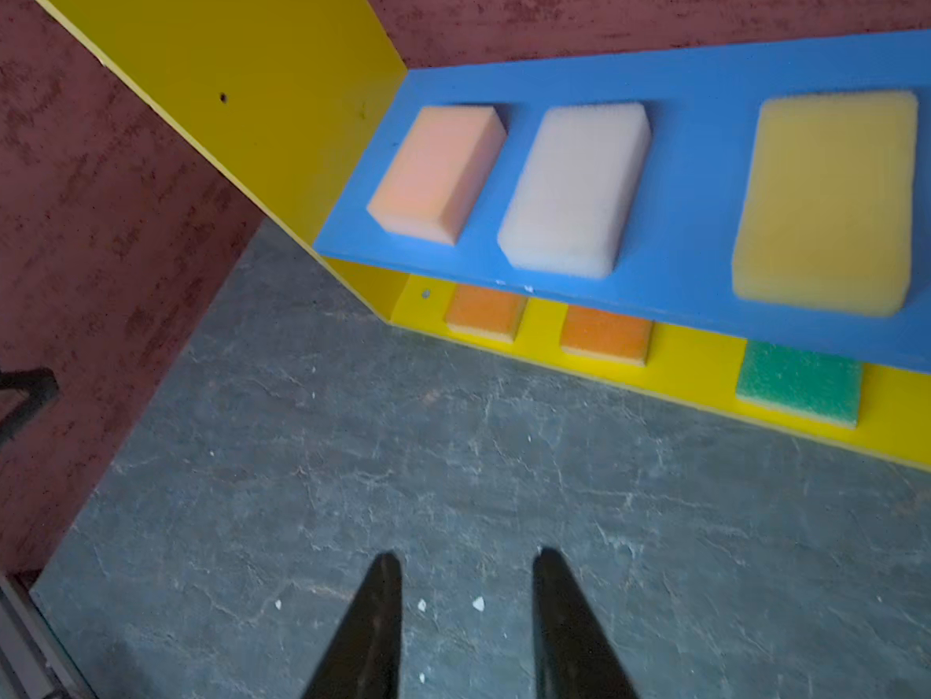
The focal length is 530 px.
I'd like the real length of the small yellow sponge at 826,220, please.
11.3 centimeters or so.
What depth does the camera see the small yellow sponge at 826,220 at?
The depth is 25.4 centimeters.
